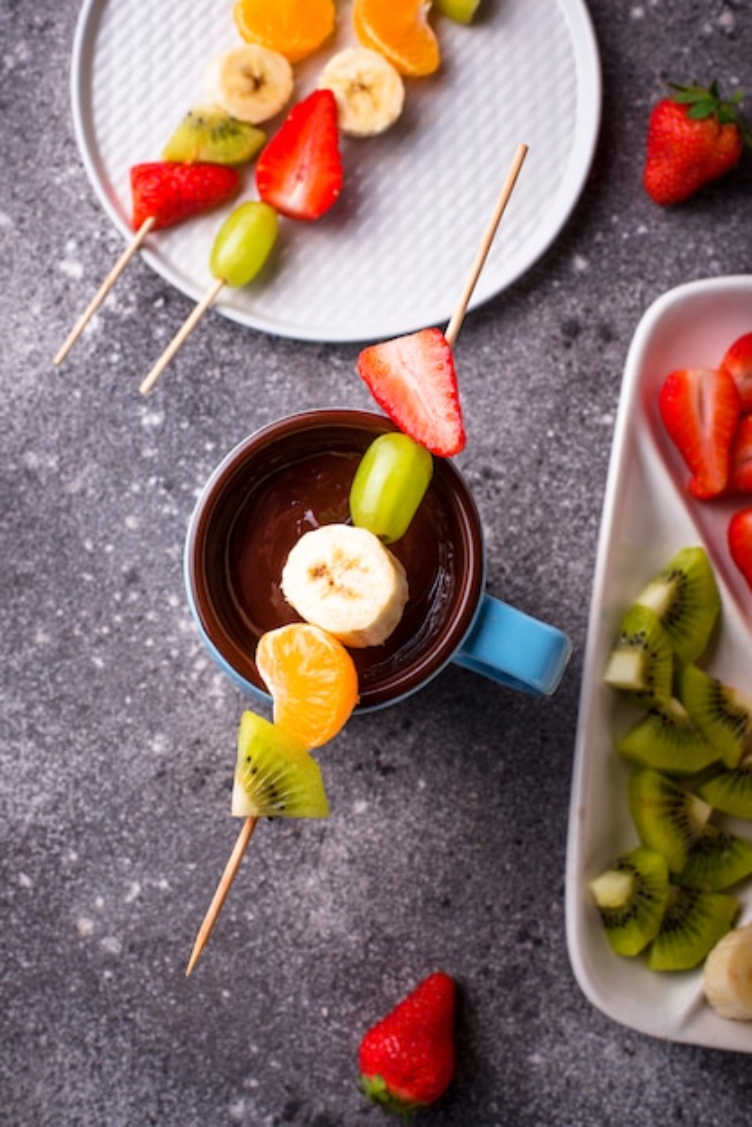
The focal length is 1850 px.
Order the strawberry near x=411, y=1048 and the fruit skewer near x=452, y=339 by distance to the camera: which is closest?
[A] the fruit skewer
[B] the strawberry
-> A
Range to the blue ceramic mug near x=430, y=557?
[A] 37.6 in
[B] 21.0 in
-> B
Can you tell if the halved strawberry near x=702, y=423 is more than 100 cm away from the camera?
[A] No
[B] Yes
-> A
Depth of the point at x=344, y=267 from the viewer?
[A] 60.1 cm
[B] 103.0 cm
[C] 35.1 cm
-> A
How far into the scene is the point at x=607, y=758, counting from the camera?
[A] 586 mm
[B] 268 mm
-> A
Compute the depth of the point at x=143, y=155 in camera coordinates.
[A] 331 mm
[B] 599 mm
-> B
